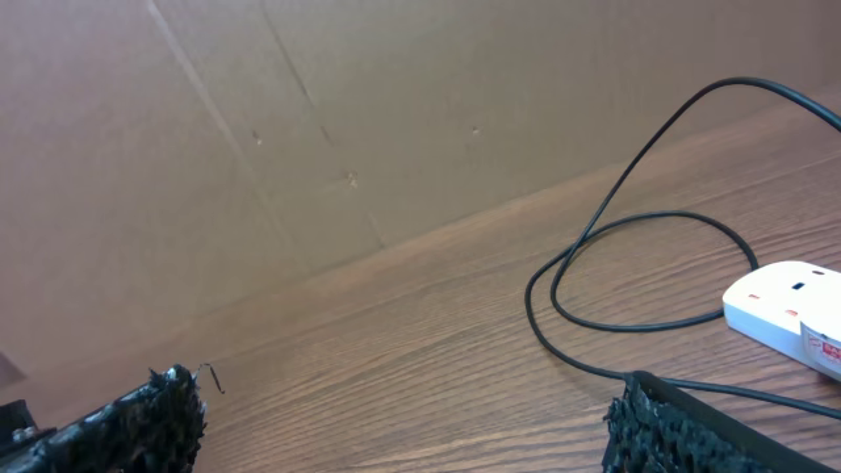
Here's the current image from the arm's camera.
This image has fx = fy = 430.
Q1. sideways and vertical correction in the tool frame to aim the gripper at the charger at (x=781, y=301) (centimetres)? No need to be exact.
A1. Move 23 cm right and 8 cm down.

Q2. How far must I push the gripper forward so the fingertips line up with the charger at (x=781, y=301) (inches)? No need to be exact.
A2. The charger at (x=781, y=301) is 6 in ahead.

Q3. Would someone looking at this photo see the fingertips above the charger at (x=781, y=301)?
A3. No.

